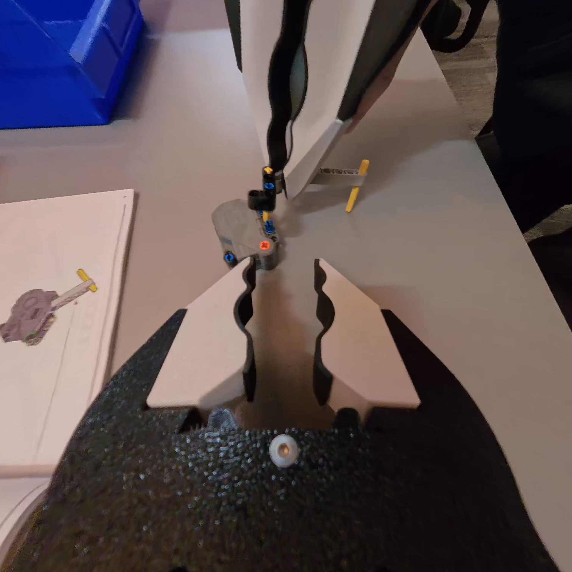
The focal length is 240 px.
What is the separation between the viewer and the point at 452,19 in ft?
2.406

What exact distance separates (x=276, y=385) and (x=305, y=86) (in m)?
0.156

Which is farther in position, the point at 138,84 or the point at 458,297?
the point at 138,84

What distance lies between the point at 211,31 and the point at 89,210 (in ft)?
0.874

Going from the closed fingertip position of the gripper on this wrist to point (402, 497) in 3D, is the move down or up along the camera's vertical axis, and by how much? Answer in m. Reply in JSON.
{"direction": "down", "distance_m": 0.053}

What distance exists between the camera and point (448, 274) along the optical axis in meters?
0.168

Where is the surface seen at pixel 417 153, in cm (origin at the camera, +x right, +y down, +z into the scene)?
(11.4, -11.5, 20.8)

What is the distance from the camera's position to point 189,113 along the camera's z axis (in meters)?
0.236

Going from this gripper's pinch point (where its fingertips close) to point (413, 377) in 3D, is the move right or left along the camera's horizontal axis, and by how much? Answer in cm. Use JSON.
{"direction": "right", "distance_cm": 3.7}

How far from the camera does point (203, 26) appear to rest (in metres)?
0.290

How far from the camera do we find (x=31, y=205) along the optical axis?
20.0 centimetres

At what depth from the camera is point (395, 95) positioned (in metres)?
0.235

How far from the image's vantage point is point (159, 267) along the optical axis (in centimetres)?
17.8

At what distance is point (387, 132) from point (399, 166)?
40mm

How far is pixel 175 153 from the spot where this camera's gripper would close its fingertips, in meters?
0.160

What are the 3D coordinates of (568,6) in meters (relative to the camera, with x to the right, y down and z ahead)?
(0.155, -0.154, 0.132)

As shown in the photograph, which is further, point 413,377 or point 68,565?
point 413,377

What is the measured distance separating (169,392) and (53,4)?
488 mm

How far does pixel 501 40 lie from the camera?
16.4cm

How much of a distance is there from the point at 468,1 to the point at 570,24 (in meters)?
0.955

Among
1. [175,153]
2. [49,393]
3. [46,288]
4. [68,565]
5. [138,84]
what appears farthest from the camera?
[138,84]

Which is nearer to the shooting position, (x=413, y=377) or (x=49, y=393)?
(x=413, y=377)

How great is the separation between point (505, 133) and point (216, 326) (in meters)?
0.278

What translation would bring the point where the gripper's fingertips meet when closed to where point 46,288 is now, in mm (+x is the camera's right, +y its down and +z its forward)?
(-173, 16, 21)

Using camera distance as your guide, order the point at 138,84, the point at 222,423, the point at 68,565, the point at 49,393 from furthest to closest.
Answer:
the point at 138,84
the point at 49,393
the point at 222,423
the point at 68,565

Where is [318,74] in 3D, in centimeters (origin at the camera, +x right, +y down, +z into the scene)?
(1.4, -9.0, 10.3)

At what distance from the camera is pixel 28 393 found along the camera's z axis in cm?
14.8
